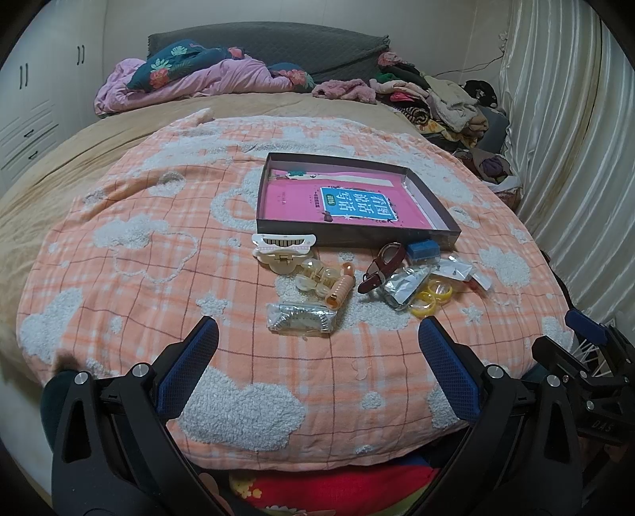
* **depth reading for pixel (485, 278):** 0.31m
* **line length the pink book near (341, 205) to the orange blanket near (139, 278):** 0.32m
* **pixel (471, 205) z distance from camera:** 0.50m
* **3D dist the false eyelashes near (302, 320) to pixel (485, 278):** 0.28m
